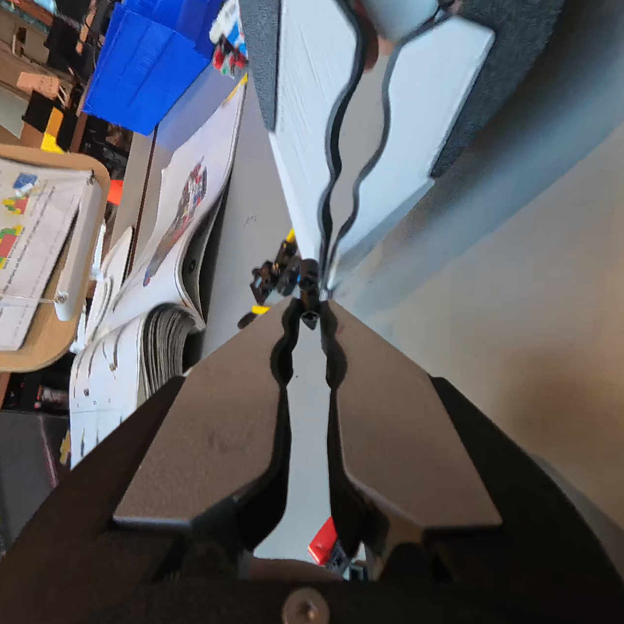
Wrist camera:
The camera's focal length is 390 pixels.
The z-distance from the camera to point 112,441 is 0.076 m.
The z-distance from the camera to point 340,278 is 0.175 m.
The z-distance from the camera to point 0,343 is 0.424 m.
The z-distance from the camera to point 39,152 is 0.578 m.
